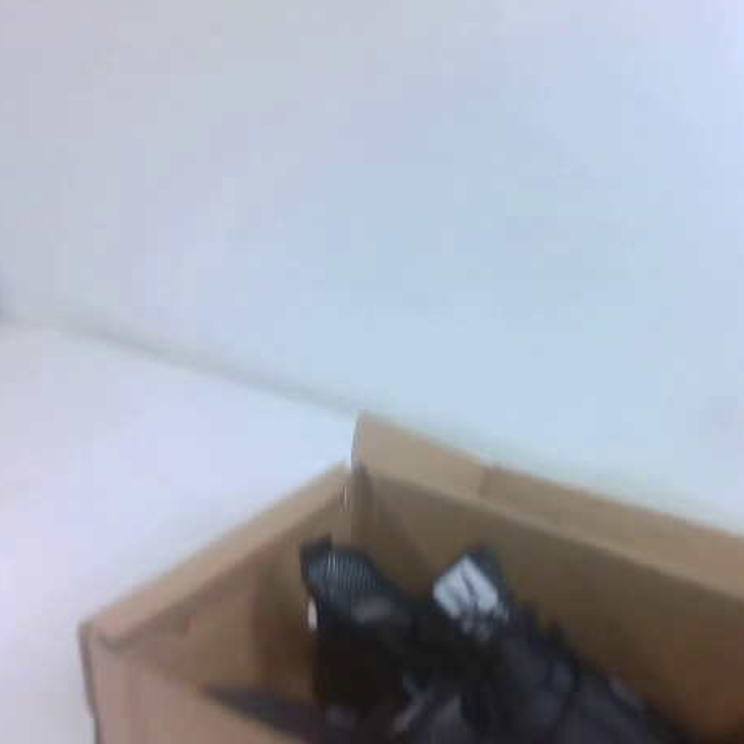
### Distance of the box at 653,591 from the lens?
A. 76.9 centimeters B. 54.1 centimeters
B

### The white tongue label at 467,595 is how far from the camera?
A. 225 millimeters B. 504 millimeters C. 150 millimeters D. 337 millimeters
B

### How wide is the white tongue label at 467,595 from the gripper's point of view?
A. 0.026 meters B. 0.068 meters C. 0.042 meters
A

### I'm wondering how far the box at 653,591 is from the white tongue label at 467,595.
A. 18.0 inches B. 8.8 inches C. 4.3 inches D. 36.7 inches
C

